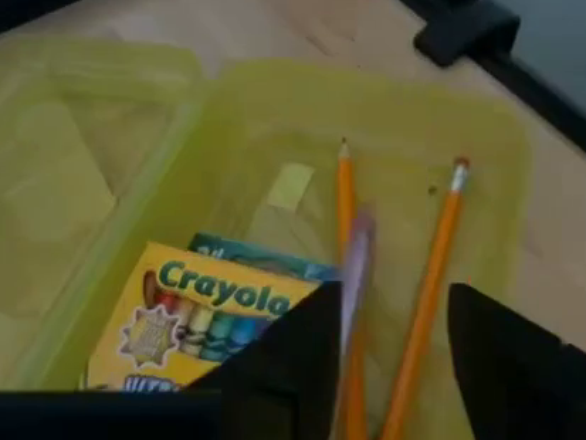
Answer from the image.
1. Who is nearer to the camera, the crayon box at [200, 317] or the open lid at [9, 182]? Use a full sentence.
From the camera's viewpoint, the closer of the crayon box at [200, 317] and the open lid at [9, 182] is the crayon box.
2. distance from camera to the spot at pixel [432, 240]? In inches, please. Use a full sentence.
Along the camera's viewing axis, the spot at pixel [432, 240] is 7.5 in out.
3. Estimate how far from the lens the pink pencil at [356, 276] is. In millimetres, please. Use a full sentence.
The pink pencil at [356, 276] appears at a camera distance of 177 mm.
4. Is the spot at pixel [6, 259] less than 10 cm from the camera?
No
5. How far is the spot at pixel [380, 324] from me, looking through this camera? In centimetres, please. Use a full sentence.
The spot at pixel [380, 324] appears at a camera distance of 17.6 cm.
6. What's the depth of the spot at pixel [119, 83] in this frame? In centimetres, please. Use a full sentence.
From where the picture was taken, the spot at pixel [119, 83] is about 27.2 cm away.
